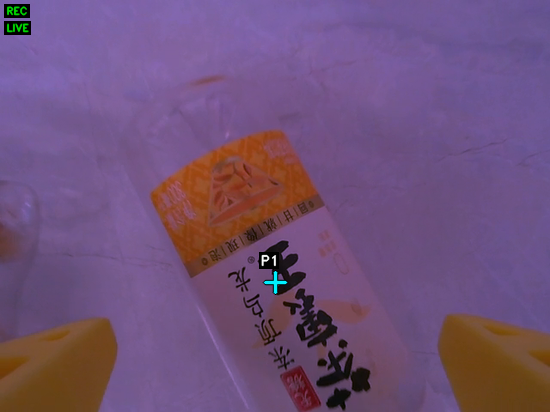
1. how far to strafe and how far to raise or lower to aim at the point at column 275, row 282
Left by 0.0 cm, then up by 1.3 cm
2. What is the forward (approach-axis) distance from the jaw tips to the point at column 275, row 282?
Approximately 0.6 cm
